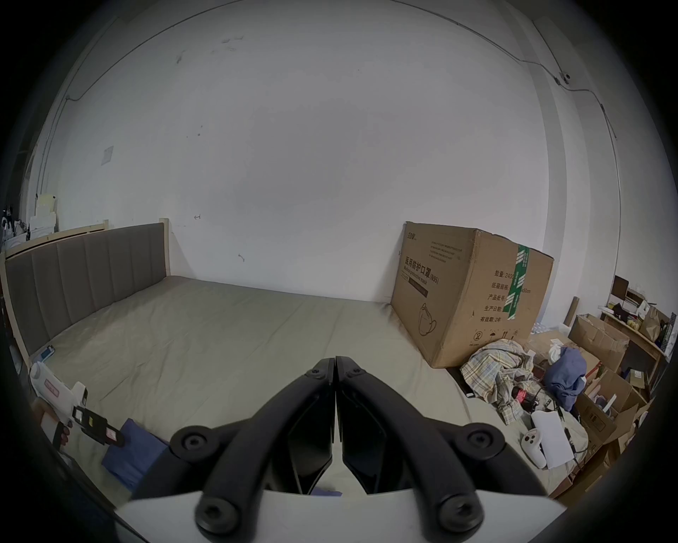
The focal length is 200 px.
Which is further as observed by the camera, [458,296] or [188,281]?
[188,281]

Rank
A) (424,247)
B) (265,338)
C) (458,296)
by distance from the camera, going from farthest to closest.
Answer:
(424,247) > (265,338) > (458,296)

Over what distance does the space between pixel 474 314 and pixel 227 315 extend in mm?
956

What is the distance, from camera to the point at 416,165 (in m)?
1.001

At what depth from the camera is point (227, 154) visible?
3.071ft

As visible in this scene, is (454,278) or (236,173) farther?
(236,173)

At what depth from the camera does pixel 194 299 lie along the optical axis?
83.0cm

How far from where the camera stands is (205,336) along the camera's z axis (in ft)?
1.951

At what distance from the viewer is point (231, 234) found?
1.063m

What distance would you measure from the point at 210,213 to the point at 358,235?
0.899 m

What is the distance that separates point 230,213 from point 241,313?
0.601m

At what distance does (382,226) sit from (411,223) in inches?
6.63

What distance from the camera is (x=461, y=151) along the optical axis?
967 mm

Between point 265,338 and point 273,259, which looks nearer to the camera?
point 265,338

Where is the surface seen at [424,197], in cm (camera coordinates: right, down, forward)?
(49.8, -43.5, 105.1)

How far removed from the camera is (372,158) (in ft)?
3.248

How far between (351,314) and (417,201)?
0.731m

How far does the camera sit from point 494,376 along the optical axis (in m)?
0.457

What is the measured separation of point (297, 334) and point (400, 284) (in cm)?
63.0

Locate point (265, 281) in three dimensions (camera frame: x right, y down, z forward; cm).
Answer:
(-43.6, 5.3, 114.3)

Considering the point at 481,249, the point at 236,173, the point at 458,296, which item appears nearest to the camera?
the point at 481,249

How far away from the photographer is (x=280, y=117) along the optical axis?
2.950 ft

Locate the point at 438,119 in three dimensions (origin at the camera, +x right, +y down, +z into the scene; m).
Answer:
(0.616, -0.951, 0.912)
